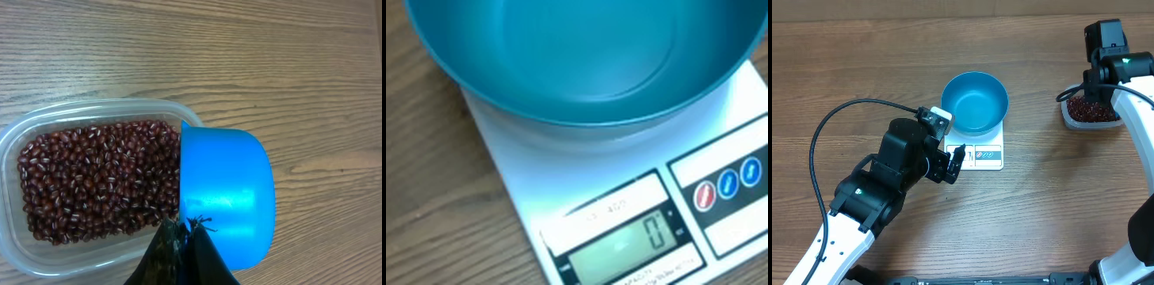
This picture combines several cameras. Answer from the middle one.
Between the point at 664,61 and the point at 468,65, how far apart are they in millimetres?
101

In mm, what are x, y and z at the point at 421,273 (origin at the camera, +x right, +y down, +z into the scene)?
(-79, 67, 302)

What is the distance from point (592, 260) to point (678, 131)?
80 millimetres

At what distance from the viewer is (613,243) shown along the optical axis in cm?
28.6

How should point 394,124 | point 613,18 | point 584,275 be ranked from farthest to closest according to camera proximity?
point 394,124
point 613,18
point 584,275

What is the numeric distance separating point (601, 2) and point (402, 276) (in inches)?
7.01

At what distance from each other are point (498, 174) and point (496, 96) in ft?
0.21

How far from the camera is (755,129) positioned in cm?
30.1

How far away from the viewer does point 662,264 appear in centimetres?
28.5

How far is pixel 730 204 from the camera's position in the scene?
292 mm

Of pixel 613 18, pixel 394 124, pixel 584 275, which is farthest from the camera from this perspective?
pixel 394 124

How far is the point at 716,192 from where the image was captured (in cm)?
29.3

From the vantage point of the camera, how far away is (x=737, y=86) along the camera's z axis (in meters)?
0.31

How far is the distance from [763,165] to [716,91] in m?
0.05

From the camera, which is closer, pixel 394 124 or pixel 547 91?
pixel 547 91

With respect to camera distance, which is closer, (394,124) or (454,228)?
(454,228)

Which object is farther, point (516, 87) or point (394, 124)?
point (394, 124)

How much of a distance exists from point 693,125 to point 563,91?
0.07 metres

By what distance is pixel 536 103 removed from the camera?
284mm

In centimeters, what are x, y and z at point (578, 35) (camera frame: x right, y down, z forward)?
(0.1, -5.8, 30.2)

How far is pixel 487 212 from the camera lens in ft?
1.02

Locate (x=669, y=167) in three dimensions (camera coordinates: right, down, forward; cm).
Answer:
(4.9, 1.3, 29.5)

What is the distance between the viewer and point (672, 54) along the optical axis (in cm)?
29.6
